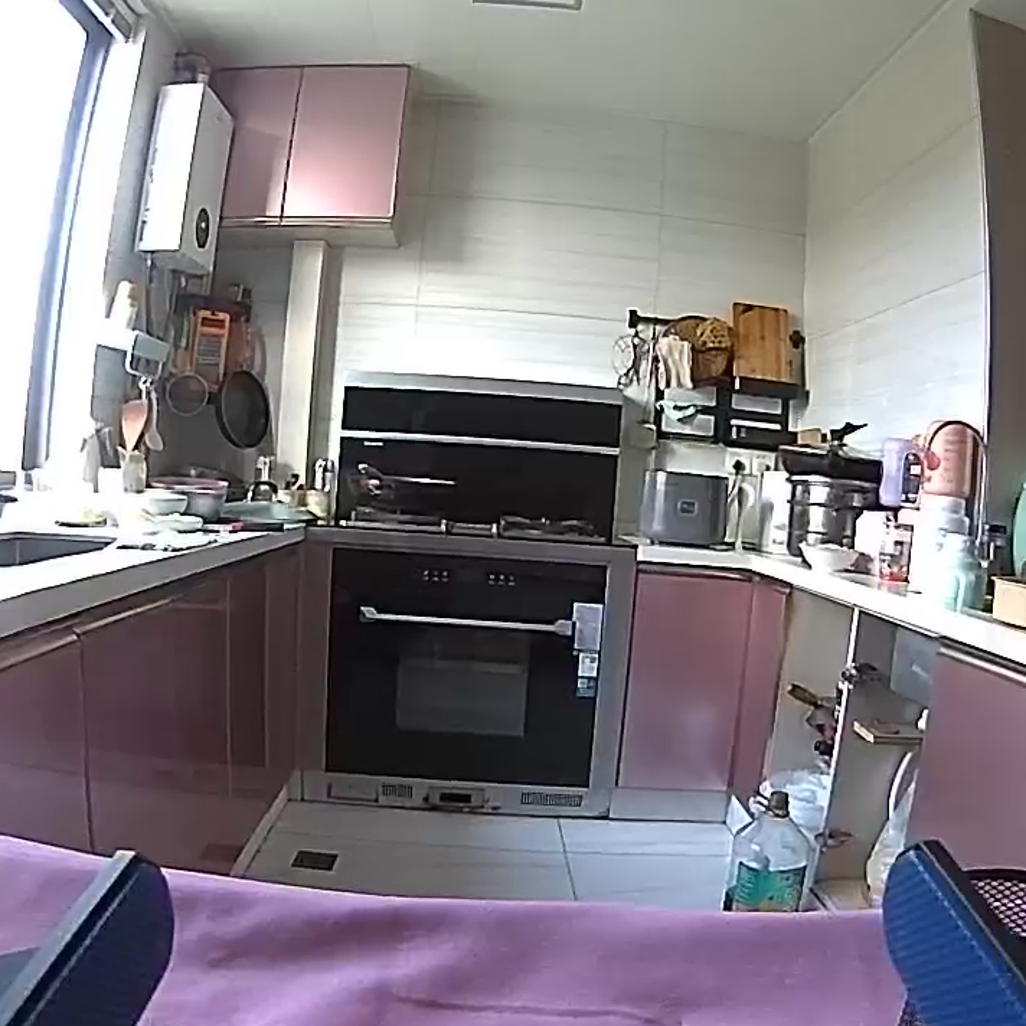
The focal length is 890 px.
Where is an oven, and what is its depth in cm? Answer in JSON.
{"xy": [476, 657], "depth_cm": 239.4}
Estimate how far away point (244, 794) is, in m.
1.845
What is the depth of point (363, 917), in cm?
39.4
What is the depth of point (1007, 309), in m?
1.671
